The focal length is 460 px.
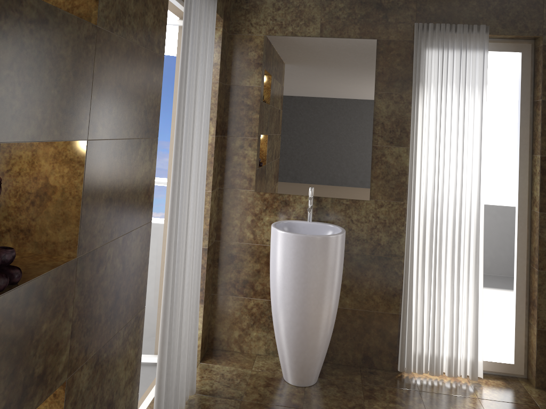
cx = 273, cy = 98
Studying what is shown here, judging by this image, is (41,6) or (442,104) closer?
(41,6)

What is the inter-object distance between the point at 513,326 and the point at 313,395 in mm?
1400

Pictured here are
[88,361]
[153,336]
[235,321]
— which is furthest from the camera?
[235,321]

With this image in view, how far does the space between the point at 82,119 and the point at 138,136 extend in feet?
1.38

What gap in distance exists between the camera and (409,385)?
278cm

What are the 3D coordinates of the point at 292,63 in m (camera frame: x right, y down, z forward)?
(0.14, -0.24, 3.16)

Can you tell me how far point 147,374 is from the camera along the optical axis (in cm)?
278

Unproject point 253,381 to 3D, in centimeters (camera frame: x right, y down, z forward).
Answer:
(-12, 167, 273)

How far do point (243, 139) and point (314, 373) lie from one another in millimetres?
1480

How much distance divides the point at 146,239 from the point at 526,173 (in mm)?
2451

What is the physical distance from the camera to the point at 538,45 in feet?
9.94

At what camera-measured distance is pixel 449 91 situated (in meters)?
3.01

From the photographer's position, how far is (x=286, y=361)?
106 inches

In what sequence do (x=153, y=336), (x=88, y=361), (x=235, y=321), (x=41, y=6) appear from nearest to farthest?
1. (x=41, y=6)
2. (x=88, y=361)
3. (x=153, y=336)
4. (x=235, y=321)

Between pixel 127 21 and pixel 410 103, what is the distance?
6.65 feet

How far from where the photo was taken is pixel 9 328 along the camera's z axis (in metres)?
1.11

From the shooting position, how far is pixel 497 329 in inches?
148

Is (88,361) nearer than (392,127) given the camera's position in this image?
Yes

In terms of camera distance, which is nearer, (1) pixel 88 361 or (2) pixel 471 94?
(1) pixel 88 361

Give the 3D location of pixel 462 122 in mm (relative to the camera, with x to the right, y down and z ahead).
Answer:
(1221, 152, 2968)

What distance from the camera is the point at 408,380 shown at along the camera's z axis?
2.84 metres

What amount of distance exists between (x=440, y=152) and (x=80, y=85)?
92.8 inches

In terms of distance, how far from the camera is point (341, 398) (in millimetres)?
2603
